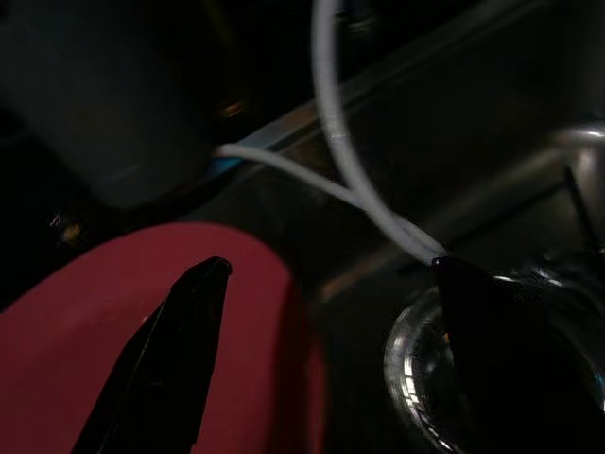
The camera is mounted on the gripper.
(1) What's the depth to point x=260, y=162? (Unit: inches) Digits only.
Solution: 12.6
(2) Less than 12 inches from the camera: is that where point x=283, y=342 is? Write 1 for yes and 0 for no.
Solution: 1
(3) What's the distance to point x=578, y=323 from the camera position? (Unit: inches) Digits only.
Solution: 13.9
